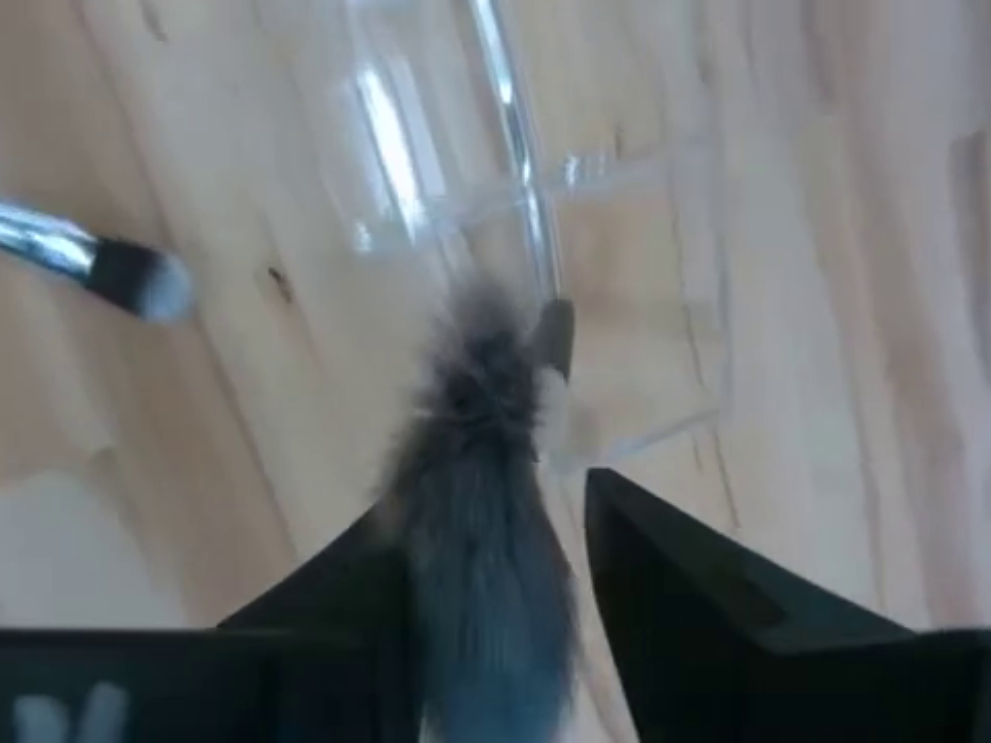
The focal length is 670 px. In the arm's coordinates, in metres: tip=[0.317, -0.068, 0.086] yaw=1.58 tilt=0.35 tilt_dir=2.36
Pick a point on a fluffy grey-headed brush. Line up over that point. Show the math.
Fluffy grey-headed brush: at (500, 700)
Where the gripper would land: (400, 396)
Offset right in the image ≈ -0.009 m (measured in the arm's xy plane; from this camera angle, the point appears right of the landing spot)
Offset up in the image ≈ -0.021 m
Image right, in the arm's axes = (cos(yaw), sin(yaw)) = (cos(1.58), sin(1.58)) = (-0.009, 1.000)
Image up, in the arm's axes = (-sin(yaw), cos(yaw)) = (-1.000, -0.009)
Move = offset right × image right + offset up × image up = -0.009 × (-0.009, 1.000) + (-0.021) × (-1.000, -0.009) = (0.021, -0.009) m
Goal = tip + move = (0.317, -0.068) + (0.021, -0.009) = (0.338, -0.077) m
Length of the move = √(0.021² + (-0.009)²) = 0.023 m
Lined up before the move (within 0.02 m)? 0.023 ≥ 0.02, so no
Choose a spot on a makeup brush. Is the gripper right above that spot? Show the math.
Makeup brush: at (139, 277)
Where the gripper would land: (400, 396)
Offset right in the image ≈ -0.072 m
Offset up in the image ≈ 0.036 m
Image right, in the arm's axes = (cos(yaw), sin(yaw)) = (cos(1.58), sin(1.58)) = (-0.009, 1.000)
Image up, in the arm's axes = (-sin(yaw), cos(yaw)) = (-1.000, -0.009)
Move = offset right × image right + offset up × image up = -0.072 × (-0.009, 1.000) + 0.036 × (-1.000, -0.009) = (-0.035, -0.072) m
Goal = tip + move = (0.317, -0.068) + (-0.035, -0.072) = (0.282, -0.140) m
Length of the move = √((-0.035)² + (-0.072)²) = 0.080 m
Lined up (within 0.02 m)? 0.080 ≥ 0.02, so no
